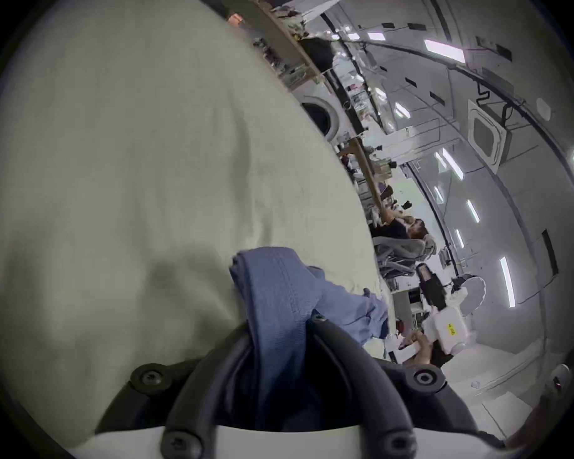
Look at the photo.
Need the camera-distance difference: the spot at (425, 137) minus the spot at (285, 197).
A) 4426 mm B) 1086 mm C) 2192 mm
A) 4426 mm
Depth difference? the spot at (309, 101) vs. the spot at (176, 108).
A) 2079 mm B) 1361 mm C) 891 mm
C) 891 mm
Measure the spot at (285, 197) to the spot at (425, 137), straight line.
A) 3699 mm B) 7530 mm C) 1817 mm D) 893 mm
B) 7530 mm
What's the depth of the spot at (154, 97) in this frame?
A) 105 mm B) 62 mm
A) 105 mm
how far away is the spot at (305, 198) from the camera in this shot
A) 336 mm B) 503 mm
A) 336 mm
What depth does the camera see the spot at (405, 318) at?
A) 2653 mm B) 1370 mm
A) 2653 mm
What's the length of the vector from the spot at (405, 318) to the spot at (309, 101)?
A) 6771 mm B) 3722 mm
B) 3722 mm
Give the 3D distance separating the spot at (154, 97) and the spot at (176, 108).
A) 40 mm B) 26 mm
B) 26 mm
